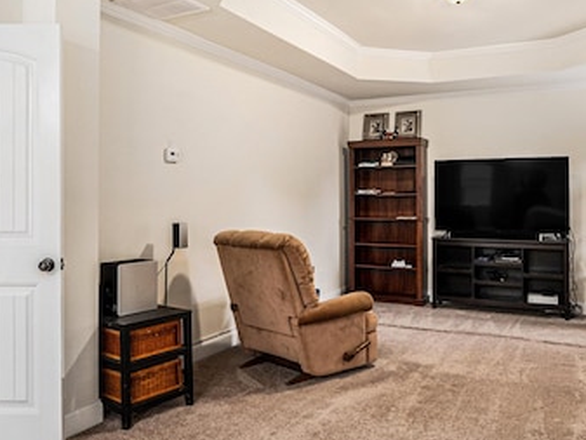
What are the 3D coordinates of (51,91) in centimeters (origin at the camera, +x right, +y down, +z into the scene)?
(-116, -62, 278)

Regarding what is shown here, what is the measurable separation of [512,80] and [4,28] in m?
5.02

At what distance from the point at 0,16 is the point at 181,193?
1.78m

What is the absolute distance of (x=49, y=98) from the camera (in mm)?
2778

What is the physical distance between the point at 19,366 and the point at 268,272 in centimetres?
155

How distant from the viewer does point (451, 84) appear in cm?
631

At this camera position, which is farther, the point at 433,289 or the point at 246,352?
the point at 433,289

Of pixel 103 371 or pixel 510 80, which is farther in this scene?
pixel 510 80

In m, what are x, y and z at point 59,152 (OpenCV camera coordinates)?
(-1.12, -0.33, 2.80)

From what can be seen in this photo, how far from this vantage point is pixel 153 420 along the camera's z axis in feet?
10.9

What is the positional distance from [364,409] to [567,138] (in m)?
4.28

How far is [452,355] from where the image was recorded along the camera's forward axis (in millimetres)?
4662

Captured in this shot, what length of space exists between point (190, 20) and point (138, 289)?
1.89 metres

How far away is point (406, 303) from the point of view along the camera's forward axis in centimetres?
679

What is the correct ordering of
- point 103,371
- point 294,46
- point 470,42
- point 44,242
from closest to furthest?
point 44,242 < point 103,371 < point 294,46 < point 470,42

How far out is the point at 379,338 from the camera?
518 cm

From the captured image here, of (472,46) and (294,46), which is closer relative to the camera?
(294,46)

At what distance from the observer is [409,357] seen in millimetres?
4599

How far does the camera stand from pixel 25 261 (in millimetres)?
2815

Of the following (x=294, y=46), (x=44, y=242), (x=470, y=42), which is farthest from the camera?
(x=470, y=42)

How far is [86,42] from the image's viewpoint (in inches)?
125

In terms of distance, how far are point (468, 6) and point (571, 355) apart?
9.45ft

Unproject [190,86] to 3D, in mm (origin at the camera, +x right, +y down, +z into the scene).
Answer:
(-786, -1028, 4444)
